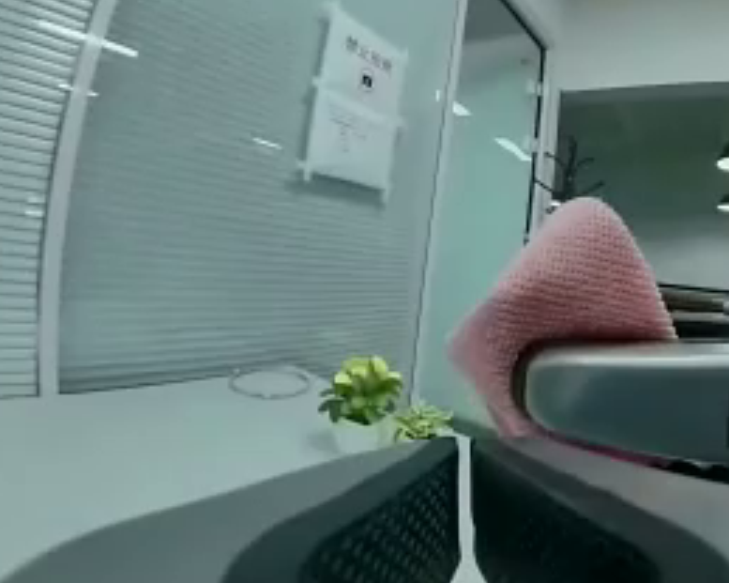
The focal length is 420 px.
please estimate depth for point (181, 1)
739 mm.

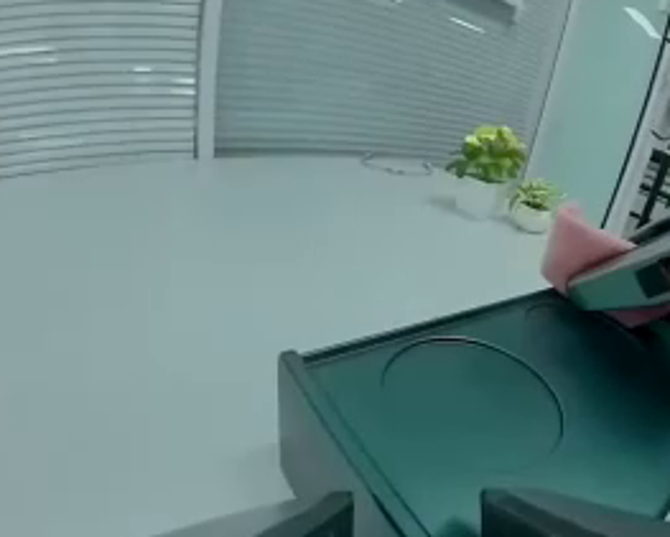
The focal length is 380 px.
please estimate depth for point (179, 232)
452 mm.

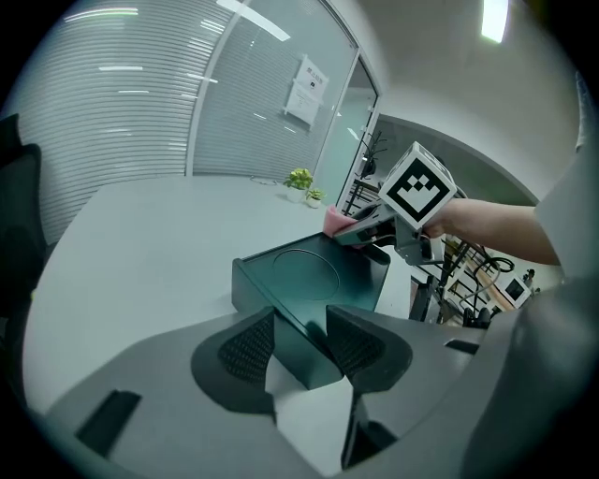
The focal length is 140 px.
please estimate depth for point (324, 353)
86 mm.

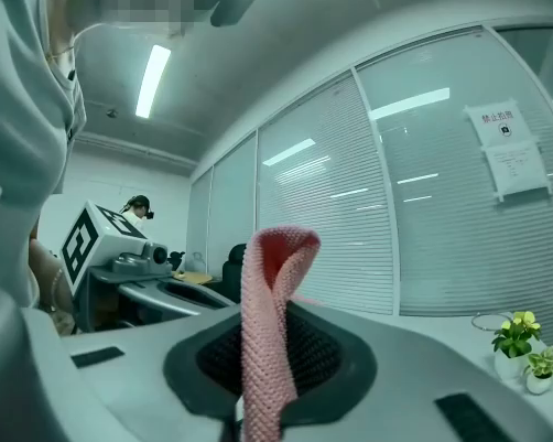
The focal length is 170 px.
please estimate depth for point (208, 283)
1277 mm.

